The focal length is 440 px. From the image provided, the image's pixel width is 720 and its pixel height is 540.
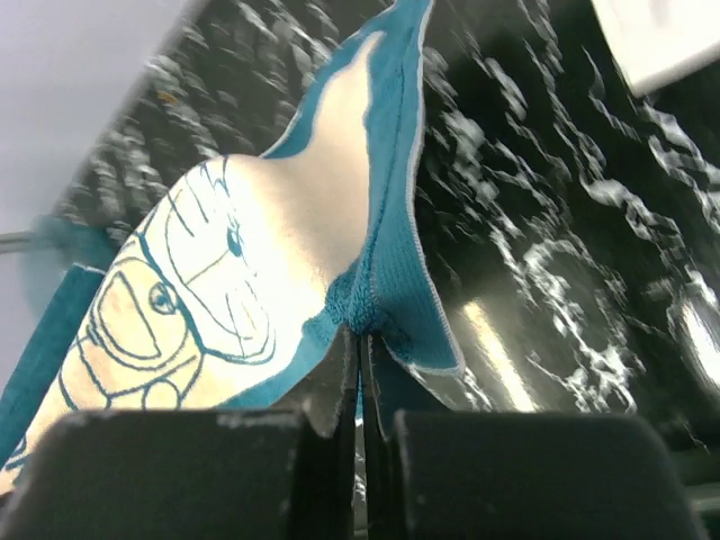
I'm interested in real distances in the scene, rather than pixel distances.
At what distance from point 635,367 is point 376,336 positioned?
0.35 metres

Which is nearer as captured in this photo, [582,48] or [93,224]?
[582,48]

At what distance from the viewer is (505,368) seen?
0.45 m

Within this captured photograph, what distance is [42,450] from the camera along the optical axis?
3.4 centimetres

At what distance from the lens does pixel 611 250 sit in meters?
0.38

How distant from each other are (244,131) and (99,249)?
0.42 meters

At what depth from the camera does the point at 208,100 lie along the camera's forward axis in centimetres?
59.1

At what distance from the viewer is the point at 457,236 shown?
44.7 cm

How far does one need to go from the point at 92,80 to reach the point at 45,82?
0.06 m

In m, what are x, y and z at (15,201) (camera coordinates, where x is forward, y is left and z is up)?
(0.796, 0.639, 0.133)

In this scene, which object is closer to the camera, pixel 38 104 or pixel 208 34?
pixel 208 34

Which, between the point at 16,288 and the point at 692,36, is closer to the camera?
the point at 692,36

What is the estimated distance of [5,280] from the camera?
0.86 m

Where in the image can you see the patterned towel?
[294, 225]

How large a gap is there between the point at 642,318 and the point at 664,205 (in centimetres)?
9.7

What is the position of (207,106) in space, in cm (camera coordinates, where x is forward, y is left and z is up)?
(59.5, 21.3, 22.9)

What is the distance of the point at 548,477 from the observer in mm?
31

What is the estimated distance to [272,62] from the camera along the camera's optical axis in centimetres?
52.3
